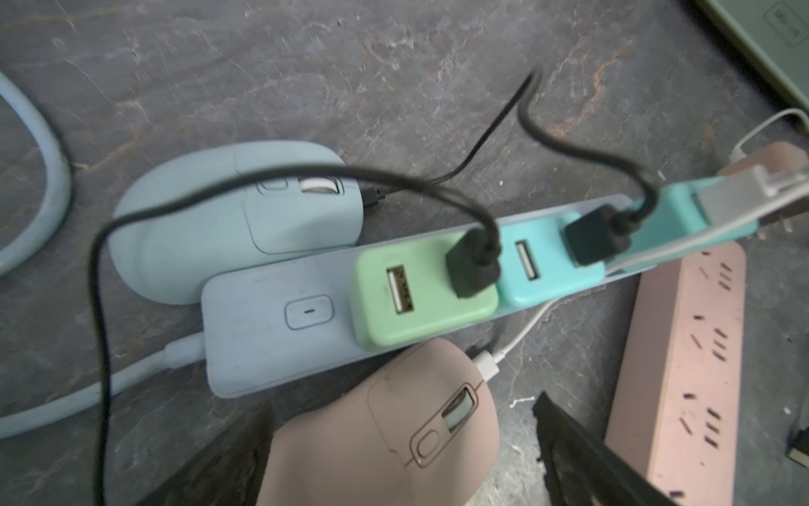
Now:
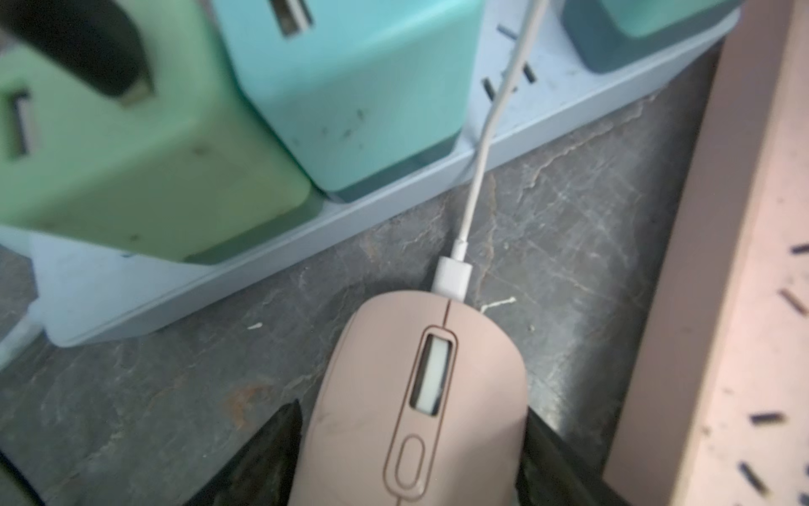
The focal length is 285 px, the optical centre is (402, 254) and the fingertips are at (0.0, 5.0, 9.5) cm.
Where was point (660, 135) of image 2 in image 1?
[615, 304]
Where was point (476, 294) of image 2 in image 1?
[511, 391]
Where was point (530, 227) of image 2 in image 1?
[545, 348]
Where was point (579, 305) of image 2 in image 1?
[571, 408]
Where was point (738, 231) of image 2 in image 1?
[659, 379]
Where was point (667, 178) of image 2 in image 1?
[618, 332]
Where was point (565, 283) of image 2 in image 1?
[564, 392]
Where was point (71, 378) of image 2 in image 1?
[157, 422]
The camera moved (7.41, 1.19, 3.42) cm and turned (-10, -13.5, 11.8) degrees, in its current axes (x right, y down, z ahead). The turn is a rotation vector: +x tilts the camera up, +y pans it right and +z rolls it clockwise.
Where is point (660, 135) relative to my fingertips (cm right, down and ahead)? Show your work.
Match in image 1: (615, 304)
Lens distortion: small
Without the rotation = (615, 304) rotated by (10, 13.5, -11.8) degrees = (746, 196)
Shift in x = 746 - 660 = 86 px
Pixels from centre = 746 - 402 = 344 px
Depth = (focal length * move right - pixels from centre * move ahead) / shift = (285 * 7.41 - 344 * 3.42) / 86 = (2111.85 - 1176.48) / 86 = 935.37 / 86 = 10.9 cm
Right of the camera ~ 9.9 cm
Down from the camera ~ -4.2 cm
Offset = (right, down, depth) - fingertips = (9.9, -4.2, 10.9) - (0.0, 5.0, 9.5) = (9.9, -9.2, 1.4) cm
Between the fingers? no
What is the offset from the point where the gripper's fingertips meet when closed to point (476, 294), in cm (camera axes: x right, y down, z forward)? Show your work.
Match in image 1: (511, 391)
Lens distortion: small
Without the rotation = (511, 391) rotated by (10, 13.5, -11.8) degrees = (611, 315)
Shift in x = 611 - 476 = 135 px
Pixels from centre = 611 - 402 = 209 px
Depth = (focal length * move right - pixels from centre * move ahead) / shift = (285 * 7.41 - 209 * 3.42) / 135 = (2111.85 - 714.78) / 135 = 1397.07 / 135 = 10.3 cm
Right of the camera = (x - centre x) * depth / focal length = (476 - 402) * 10.3 / 285 = 2.7 cm
Down from the camera = (y - centre y) * depth / focal length = (294 - 254) * 10.3 / 285 = 1.4 cm
Offset = (right, down, depth) - fingertips = (2.7, 1.4, 10.3) - (0.0, 5.0, 9.5) = (2.7, -3.6, 0.8) cm
Between the fingers? no
